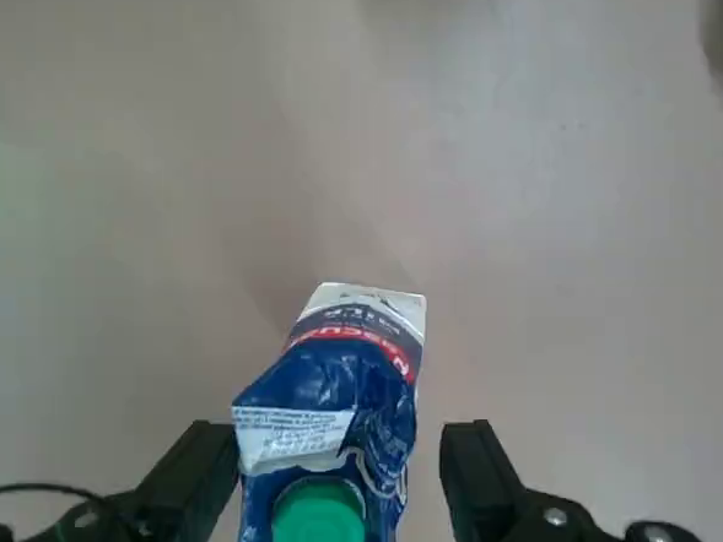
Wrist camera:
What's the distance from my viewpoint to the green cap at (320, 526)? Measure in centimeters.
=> The green cap at (320, 526) lies at roughly 14.4 centimeters from the camera.
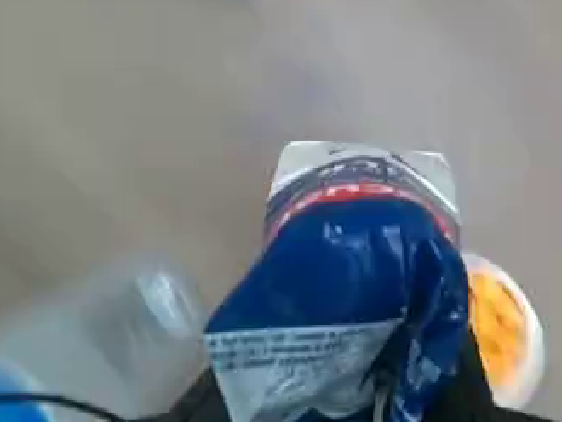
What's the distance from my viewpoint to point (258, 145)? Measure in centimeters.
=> Point (258, 145) lies at roughly 51.6 centimeters from the camera.
